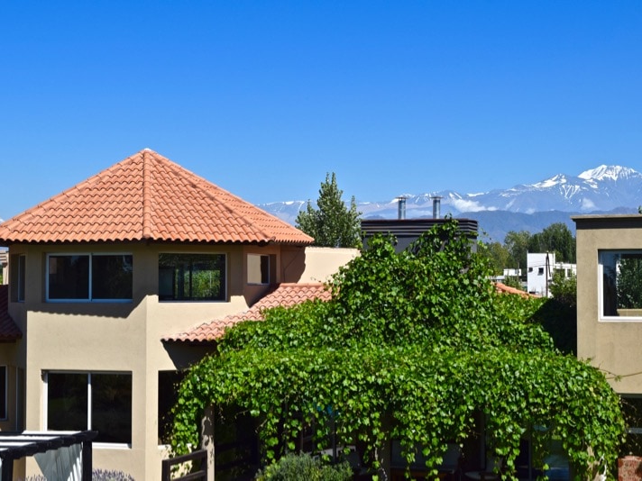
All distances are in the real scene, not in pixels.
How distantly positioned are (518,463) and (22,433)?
11213mm

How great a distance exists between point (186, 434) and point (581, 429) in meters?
8.33

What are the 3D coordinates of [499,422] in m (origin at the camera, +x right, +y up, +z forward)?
(3.43, -3.51, 18.17)

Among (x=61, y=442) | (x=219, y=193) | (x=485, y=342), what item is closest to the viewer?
(x=61, y=442)

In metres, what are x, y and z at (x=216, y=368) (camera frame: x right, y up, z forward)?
(-2.22, -2.74, 20.21)

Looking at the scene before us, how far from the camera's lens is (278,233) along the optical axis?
24780 mm

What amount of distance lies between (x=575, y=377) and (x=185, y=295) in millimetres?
9305

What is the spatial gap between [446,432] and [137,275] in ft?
26.2

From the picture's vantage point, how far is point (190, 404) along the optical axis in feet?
66.9

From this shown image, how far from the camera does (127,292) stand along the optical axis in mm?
22022

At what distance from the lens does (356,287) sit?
22.0 metres

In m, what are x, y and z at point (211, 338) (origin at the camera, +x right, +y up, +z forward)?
(-2.50, -2.23, 21.59)

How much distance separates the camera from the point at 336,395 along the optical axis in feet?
62.7

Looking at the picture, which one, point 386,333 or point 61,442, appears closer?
point 61,442

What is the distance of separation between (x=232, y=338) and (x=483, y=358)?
5819 mm

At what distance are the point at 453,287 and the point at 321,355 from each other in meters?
3.79

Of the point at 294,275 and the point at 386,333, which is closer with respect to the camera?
the point at 386,333

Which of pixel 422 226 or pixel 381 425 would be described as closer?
pixel 381 425

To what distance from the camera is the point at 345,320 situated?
21776mm

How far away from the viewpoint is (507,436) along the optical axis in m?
18.2

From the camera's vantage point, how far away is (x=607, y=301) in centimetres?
1922

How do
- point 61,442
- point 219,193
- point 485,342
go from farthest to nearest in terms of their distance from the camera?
1. point 219,193
2. point 485,342
3. point 61,442

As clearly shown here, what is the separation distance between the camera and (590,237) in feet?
62.8
